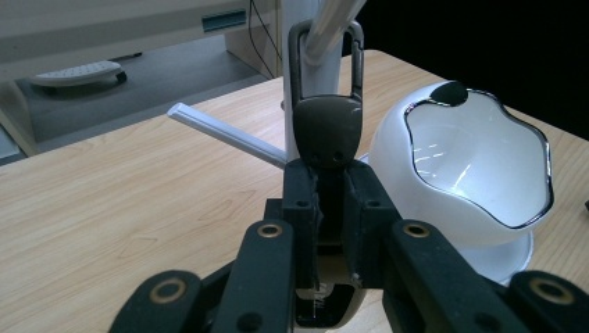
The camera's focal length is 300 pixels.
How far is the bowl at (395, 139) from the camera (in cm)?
19.6
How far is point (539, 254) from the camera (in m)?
0.26
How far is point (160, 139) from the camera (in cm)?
36.1
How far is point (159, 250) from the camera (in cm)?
25.2
